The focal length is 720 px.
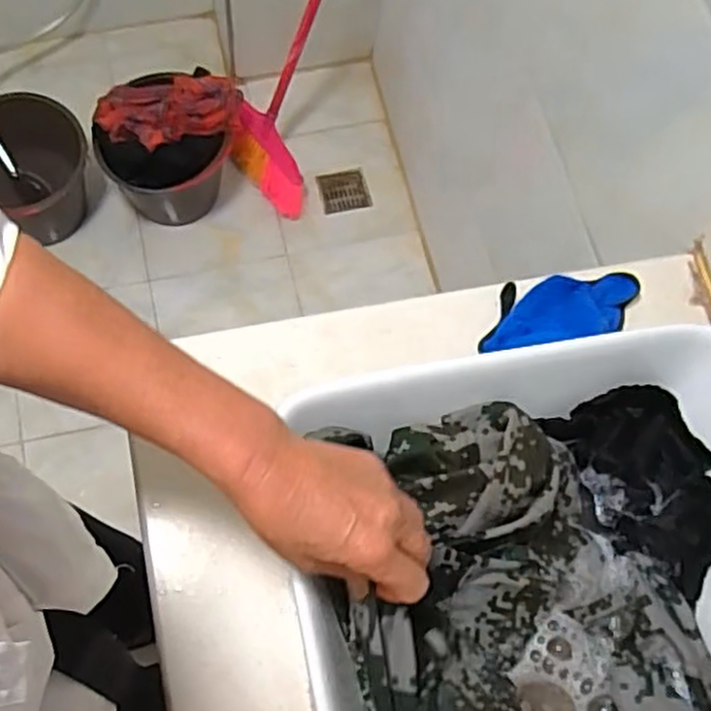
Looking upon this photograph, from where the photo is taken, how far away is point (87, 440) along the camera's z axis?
55.94 inches

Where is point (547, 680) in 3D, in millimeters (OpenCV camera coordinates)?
(139, 237, 518)

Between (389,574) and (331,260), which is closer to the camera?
(389,574)

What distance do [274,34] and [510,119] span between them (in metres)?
0.647

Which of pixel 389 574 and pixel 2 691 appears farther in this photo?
pixel 389 574

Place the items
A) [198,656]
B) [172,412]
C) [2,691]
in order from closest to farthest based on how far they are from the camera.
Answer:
[2,691] → [172,412] → [198,656]

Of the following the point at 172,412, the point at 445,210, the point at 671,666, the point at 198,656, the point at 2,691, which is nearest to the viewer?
the point at 2,691

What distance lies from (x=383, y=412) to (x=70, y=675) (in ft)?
0.912

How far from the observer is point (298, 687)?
0.555m

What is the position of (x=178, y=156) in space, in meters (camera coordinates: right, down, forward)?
(-0.345, -0.378, 1.420)

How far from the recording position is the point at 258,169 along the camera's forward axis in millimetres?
1596

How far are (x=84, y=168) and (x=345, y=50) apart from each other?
26.28 inches

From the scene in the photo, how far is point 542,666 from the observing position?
522mm

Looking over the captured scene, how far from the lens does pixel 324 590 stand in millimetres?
488

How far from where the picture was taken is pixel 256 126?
1.577m

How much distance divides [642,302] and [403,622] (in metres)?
0.420

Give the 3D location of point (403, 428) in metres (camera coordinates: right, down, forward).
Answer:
(0.034, 0.056, 0.541)

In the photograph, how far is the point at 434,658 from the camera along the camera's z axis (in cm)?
45.7

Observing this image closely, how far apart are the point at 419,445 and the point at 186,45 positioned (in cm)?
154.0

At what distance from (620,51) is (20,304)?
779mm

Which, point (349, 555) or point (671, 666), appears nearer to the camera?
point (349, 555)

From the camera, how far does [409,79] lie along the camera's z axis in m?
1.590

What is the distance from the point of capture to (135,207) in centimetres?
154.3
